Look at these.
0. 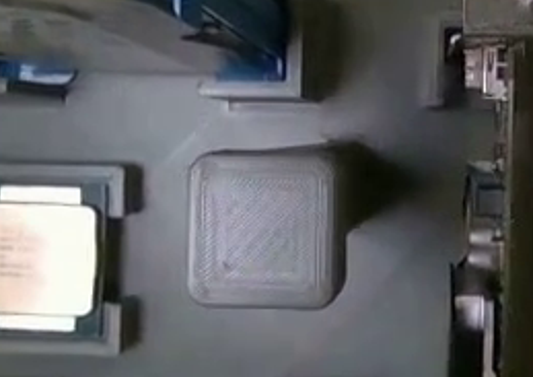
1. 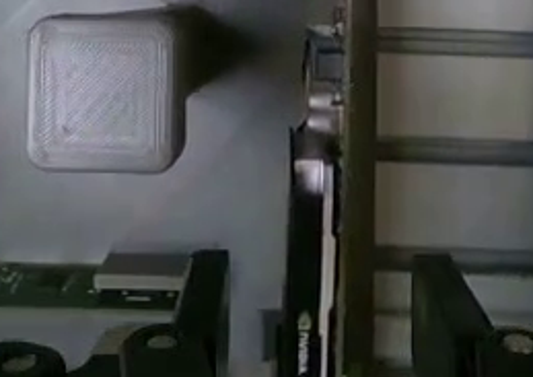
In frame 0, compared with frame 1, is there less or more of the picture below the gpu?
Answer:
less
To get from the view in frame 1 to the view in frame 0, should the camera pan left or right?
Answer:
left
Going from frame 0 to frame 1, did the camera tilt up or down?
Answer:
down
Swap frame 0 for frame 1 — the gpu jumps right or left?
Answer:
left
